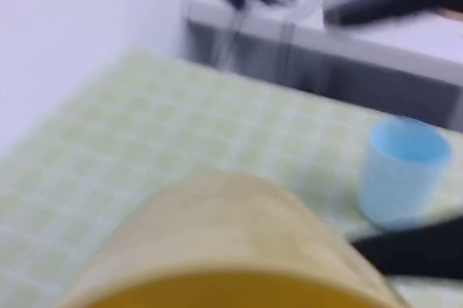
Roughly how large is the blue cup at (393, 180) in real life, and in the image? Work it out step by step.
Actual size ~ 10.9 cm
Opposite edges: (374, 223), (421, 122)
Size in pixels = sqrt((421 - 374)**2 + (223 - 122)**2) = 111 px
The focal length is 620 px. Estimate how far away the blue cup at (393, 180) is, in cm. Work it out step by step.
Distance = focal length * actual size / size in pixels = 620 * 10.9 / 111 = 60.9 cm
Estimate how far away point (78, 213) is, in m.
0.666
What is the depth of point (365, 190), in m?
0.643
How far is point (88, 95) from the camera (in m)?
0.872
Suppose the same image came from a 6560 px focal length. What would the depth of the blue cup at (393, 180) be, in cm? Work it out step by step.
Distance = focal length * actual size / size in pixels = 6560 * 10.9 / 111 = 644.2 cm
